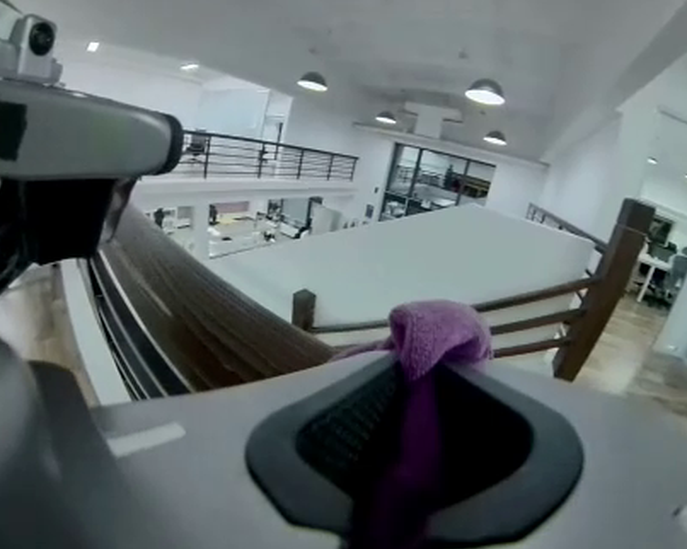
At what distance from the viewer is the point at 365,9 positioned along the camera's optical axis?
108.10 inches

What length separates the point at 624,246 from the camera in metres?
0.775

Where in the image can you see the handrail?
(205, 309)

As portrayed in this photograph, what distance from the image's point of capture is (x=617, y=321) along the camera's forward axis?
1975 millimetres

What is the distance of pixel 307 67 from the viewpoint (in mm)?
4803

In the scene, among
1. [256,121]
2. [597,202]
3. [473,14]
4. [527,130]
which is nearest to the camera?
[597,202]

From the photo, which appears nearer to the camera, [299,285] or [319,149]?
[299,285]

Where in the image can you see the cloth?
[435,331]

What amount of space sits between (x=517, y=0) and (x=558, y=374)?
12.810ft

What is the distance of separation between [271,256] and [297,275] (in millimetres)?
364

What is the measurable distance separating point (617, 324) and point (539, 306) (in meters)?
2.169

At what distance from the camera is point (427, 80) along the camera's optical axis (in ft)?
14.906

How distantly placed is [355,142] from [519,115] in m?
5.127

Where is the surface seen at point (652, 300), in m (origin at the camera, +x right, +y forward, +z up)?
(5.025, 2.353, -0.761)

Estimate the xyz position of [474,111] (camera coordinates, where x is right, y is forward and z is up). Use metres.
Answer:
(3.088, 4.940, 4.063)

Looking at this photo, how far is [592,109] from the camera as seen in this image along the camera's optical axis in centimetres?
127.9

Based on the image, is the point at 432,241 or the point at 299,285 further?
the point at 299,285

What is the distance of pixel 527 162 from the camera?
4872 millimetres

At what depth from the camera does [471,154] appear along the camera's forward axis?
5.799 m
